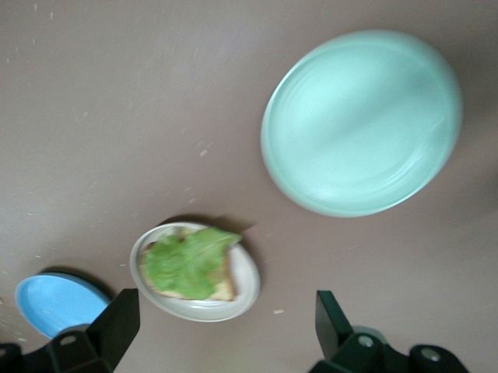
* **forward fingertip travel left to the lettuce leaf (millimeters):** 285
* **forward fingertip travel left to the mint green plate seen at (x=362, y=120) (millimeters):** 186
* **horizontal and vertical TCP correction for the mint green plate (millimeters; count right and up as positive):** [+137, +115]
